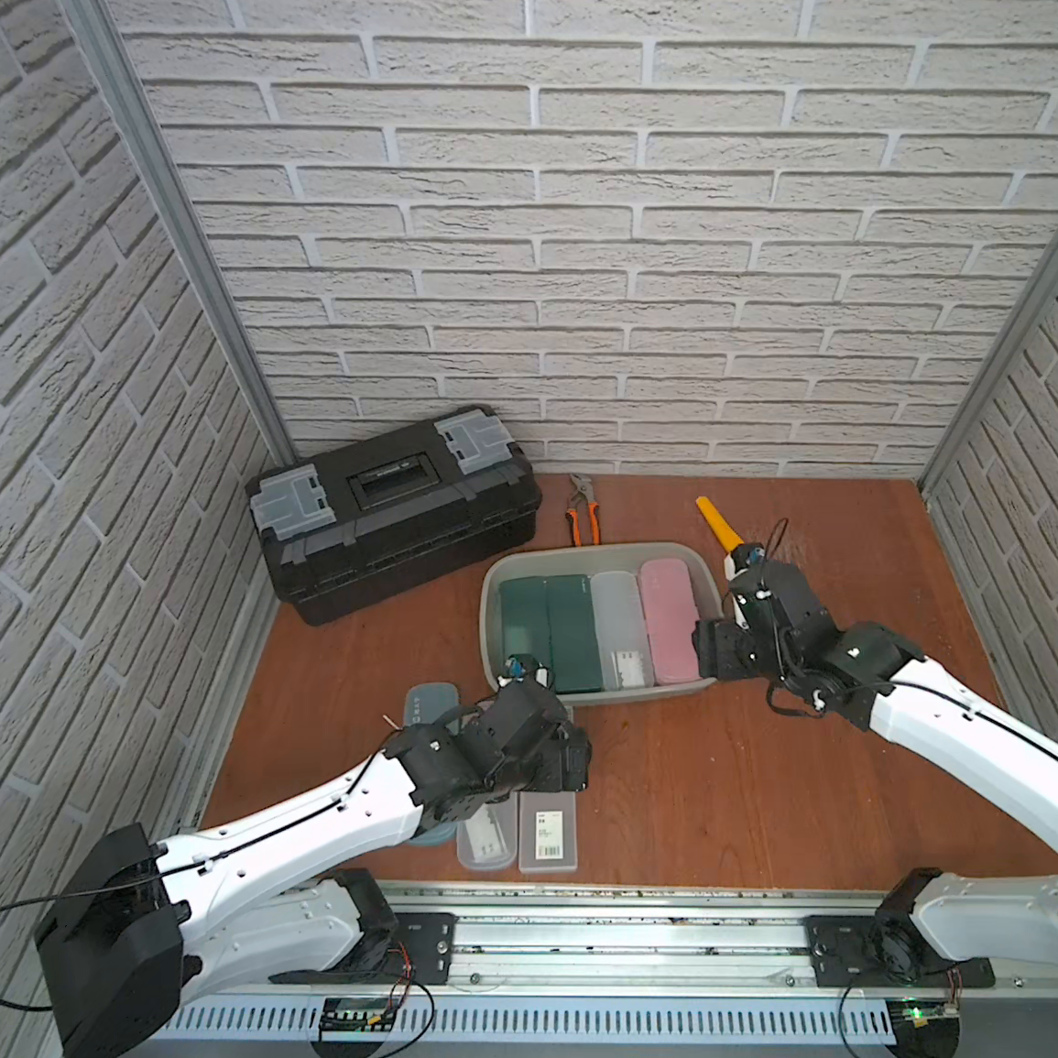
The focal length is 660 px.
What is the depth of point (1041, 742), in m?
0.478
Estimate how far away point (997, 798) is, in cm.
48.7
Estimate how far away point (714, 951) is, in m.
0.768
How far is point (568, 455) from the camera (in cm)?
123.0
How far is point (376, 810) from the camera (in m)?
0.519
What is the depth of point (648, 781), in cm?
88.4
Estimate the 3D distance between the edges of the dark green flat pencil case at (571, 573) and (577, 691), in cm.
19.8
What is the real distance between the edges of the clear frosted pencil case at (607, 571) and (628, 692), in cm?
20.2
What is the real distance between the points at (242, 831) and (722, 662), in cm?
47.4
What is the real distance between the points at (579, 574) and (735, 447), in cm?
39.4
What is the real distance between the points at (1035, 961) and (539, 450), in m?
0.967
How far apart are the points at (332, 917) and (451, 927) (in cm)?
19.9
